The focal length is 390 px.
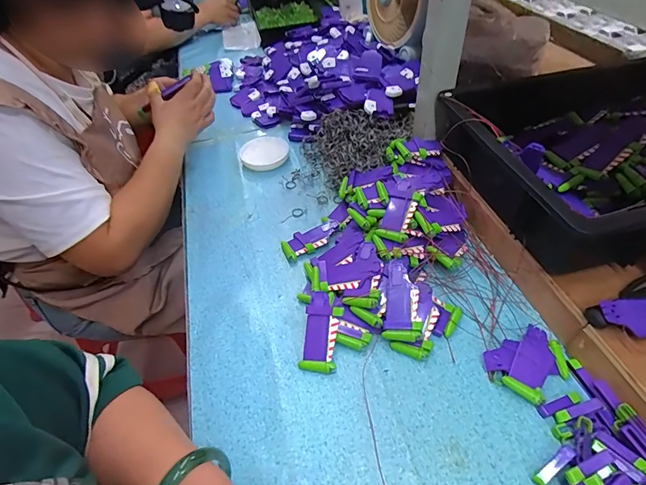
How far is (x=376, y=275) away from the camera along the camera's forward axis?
48.8cm

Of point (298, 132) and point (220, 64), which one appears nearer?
point (298, 132)

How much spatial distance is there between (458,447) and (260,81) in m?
0.878

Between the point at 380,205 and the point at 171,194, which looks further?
the point at 171,194

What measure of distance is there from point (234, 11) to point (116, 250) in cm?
101.4

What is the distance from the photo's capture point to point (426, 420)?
1.337 feet

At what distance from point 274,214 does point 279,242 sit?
7.3 centimetres

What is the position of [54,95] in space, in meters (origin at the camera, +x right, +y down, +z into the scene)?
(-0.411, -0.225, 0.603)

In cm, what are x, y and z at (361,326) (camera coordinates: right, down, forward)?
(4.6, 10.1, 47.2)

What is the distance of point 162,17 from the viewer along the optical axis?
60.8 centimetres

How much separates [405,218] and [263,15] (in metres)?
0.982

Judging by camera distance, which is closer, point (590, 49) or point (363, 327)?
point (363, 327)

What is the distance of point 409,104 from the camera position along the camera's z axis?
700mm

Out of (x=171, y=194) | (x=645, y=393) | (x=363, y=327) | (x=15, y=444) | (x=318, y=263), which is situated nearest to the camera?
(x=15, y=444)

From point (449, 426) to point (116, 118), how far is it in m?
0.807

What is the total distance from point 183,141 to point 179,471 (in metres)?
0.492

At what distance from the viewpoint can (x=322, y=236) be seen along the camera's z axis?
0.581 m

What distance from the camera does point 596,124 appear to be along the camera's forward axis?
57.5cm

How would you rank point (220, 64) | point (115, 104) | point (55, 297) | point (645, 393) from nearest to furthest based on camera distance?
1. point (645, 393)
2. point (55, 297)
3. point (115, 104)
4. point (220, 64)

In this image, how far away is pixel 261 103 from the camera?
87.9cm

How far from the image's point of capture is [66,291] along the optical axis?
2.382 feet

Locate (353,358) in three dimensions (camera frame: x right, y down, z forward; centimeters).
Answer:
(3.5, 13.5, 45.6)

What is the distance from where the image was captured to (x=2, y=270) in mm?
708
